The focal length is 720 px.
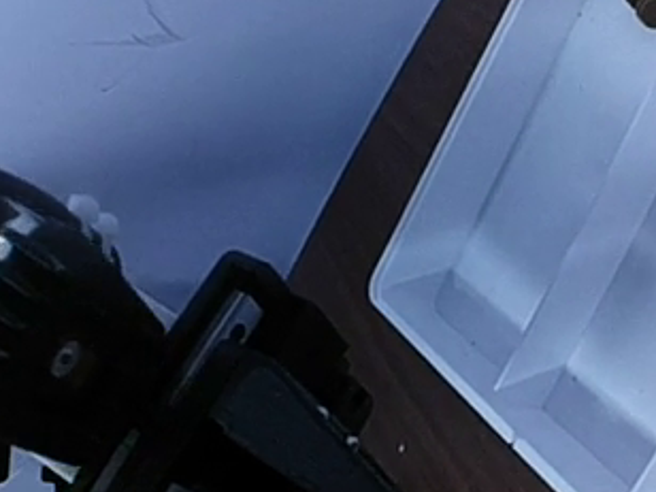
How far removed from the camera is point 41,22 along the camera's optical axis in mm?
459

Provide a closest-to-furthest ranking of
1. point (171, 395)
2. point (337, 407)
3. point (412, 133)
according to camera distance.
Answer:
point (171, 395)
point (337, 407)
point (412, 133)

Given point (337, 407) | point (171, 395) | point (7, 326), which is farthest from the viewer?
point (337, 407)

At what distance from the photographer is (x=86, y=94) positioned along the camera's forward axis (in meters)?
0.495

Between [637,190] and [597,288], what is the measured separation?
44mm

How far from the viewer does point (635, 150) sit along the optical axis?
0.263m

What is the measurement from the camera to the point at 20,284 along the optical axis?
0.104 metres

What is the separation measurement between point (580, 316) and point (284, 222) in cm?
34.3

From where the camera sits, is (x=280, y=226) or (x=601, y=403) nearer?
(x=601, y=403)

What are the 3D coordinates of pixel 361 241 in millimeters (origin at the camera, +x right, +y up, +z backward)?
(22, 3, -473)

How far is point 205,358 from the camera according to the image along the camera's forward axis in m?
0.179

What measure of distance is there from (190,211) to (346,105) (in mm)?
147

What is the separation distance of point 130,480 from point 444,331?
0.215 meters

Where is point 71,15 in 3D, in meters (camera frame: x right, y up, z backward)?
(-0.182, 0.156, -0.465)

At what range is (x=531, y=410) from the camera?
290mm

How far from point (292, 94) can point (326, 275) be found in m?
0.144

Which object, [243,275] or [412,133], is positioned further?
[412,133]

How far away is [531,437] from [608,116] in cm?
15.3

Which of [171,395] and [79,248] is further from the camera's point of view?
[171,395]

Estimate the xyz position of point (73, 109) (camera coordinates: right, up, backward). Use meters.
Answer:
(-0.186, 0.096, -0.497)

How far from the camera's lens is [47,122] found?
49.6cm

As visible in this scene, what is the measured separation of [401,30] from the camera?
542 mm

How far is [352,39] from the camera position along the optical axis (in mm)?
534
